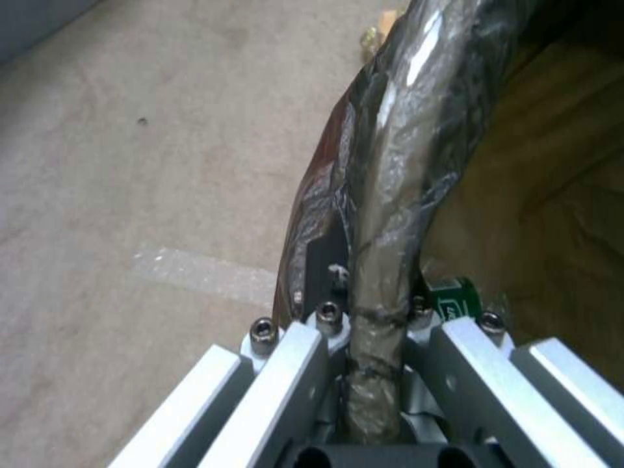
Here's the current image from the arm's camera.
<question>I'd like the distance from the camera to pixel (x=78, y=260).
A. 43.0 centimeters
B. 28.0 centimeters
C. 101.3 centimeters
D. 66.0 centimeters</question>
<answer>A. 43.0 centimeters</answer>
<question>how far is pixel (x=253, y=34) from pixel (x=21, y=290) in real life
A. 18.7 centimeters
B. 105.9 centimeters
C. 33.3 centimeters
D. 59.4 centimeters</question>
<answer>D. 59.4 centimeters</answer>
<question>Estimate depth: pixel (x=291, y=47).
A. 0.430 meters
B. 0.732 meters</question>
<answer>B. 0.732 meters</answer>
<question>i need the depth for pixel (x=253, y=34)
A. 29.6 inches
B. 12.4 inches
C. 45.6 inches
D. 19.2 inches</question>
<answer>A. 29.6 inches</answer>
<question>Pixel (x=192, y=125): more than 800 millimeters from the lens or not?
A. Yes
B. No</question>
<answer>B. No</answer>
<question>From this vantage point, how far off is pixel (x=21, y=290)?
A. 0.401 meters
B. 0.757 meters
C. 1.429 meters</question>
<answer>A. 0.401 meters</answer>
